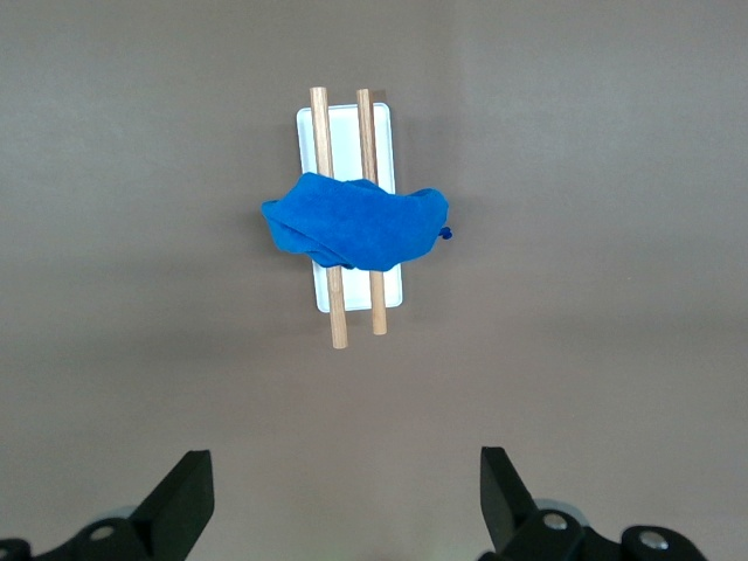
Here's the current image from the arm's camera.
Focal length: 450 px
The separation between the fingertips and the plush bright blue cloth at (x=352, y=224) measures 25 cm.
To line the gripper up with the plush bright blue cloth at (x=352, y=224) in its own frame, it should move 1 cm to the left and 9 cm up.
